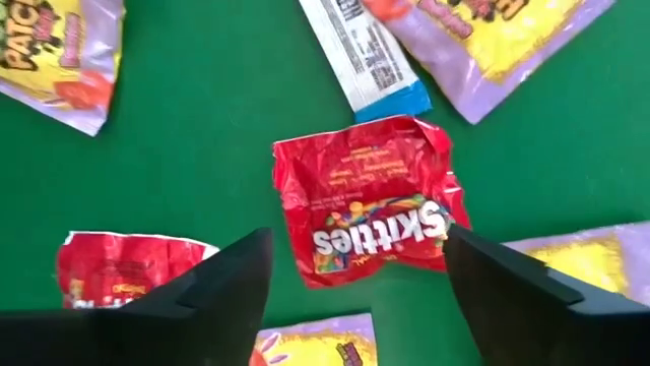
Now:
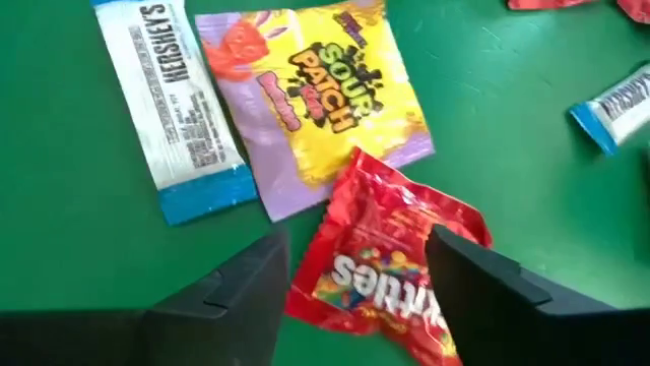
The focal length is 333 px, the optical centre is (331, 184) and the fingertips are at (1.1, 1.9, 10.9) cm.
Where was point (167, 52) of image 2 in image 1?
out of view
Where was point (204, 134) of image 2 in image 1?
[383, 59]
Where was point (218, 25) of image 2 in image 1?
out of view
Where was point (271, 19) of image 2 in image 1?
out of view
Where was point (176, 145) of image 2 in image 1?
[362, 74]
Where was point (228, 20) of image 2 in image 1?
out of view
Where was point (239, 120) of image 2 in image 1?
[414, 49]
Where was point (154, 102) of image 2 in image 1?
[340, 40]
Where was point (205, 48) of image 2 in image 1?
out of view
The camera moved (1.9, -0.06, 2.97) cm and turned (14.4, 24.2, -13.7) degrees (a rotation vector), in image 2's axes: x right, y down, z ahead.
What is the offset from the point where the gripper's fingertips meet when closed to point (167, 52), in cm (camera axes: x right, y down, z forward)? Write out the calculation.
Same point in image 1: out of view, so can't triangulate
Depth by eye ≈ 11.9 cm
Right of the camera ≈ -6.0 cm
Down from the camera ≈ -4.8 cm
Offset = (right, down, depth) - fingertips = (-6.0, -4.8, 11.9) - (1.1, 1.9, 10.9) = (-7.1, -6.7, 1.0) cm
Would closing now pinch that exact spot? no
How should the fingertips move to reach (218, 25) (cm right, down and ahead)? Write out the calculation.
Same point in image 1: out of view, so can't triangulate
Depth by eye ≈ 12.5 cm
Right of the camera = (x - centre x) × depth / focal length = (218 - 331) × 12.5 / 333 = -4.2 cm
Down from the camera = (y - centre y) × depth / focal length = (25 - 184) × 12.5 / 333 = -6.0 cm
Offset = (right, down, depth) - fingertips = (-4.2, -6.0, 12.5) - (1.1, 1.9, 10.9) = (-5.3, -7.9, 1.6) cm
Would closing now pinch that exact spot? no
